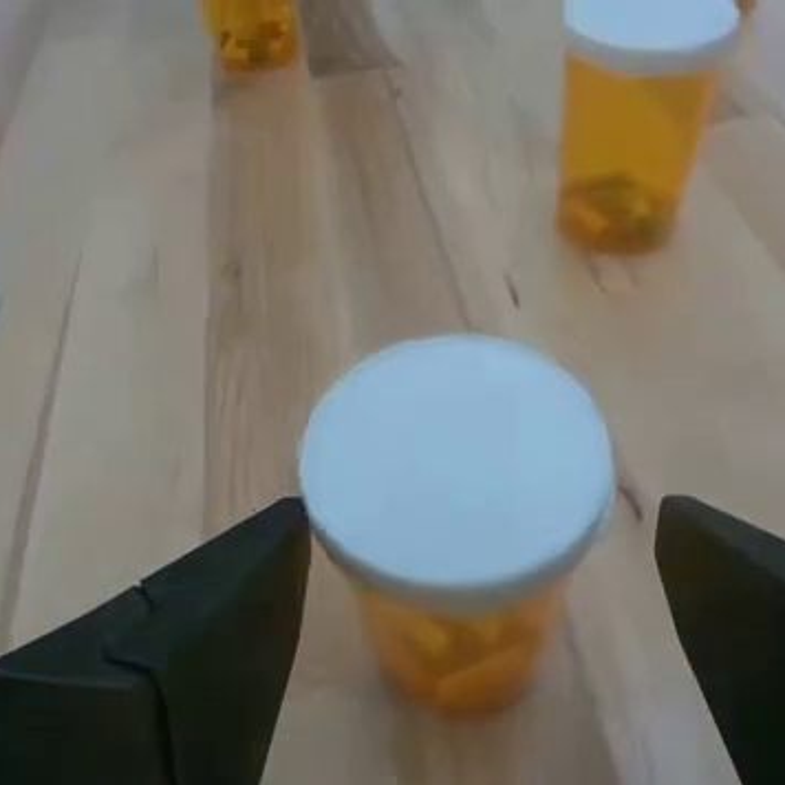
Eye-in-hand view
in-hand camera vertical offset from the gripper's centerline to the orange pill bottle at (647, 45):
3 inches up
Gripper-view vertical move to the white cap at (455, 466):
up
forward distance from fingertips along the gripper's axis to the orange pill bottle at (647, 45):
4 inches
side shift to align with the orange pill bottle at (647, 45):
2 inches to the right
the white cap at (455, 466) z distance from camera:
4 inches
